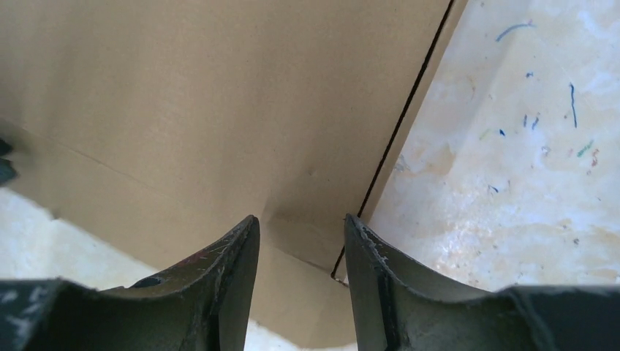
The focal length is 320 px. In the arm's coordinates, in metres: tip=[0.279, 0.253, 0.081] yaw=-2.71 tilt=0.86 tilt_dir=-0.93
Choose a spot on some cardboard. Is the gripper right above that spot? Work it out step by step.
Cardboard: pixel (199, 112)
Going straight down, the gripper lands at: (308, 216)
Gap right in the picture ≈ -0.058 m
Gap up in the picture ≈ 0.054 m
Picture right, in the arm's axes = (cos(yaw), sin(yaw)) = (cos(-2.71), sin(-2.71)) = (-0.908, -0.418)
Picture up, in the arm's axes = (-sin(yaw), cos(yaw)) = (0.418, -0.908)
Move = gap right × picture right + gap up × picture up = -0.058 × (-0.908, -0.418) + 0.054 × (0.418, -0.908) = (0.075, -0.025) m
Target = tip + move = (0.279, 0.253) + (0.075, -0.025) = (0.354, 0.228) m
Distance to move = √(0.075² + (-0.025)²) = 0.079 m
Lined up (within 0.02 m)? 0.079 ≥ 0.02, so no
